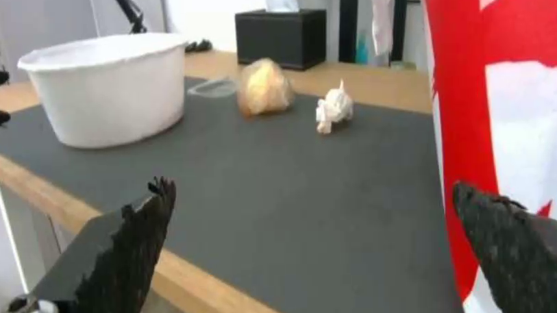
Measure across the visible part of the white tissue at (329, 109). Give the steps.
Real size ≈ 5.3 cm
Edges: (316, 119), (349, 97)
Apparent size = √((349 − 316)² + (119 − 97)²) = 40 px
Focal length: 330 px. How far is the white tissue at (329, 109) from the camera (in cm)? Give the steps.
Depth = focal length × real size / apparent size = 330 × 5.3 / 40 = 43.7 cm
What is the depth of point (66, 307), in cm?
7.3
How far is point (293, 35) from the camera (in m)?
0.77
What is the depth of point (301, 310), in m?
0.23
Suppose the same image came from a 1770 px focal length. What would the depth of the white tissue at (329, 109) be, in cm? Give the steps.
Depth = focal length × real size / apparent size = 1770 × 5.3 / 40 = 234.5 cm
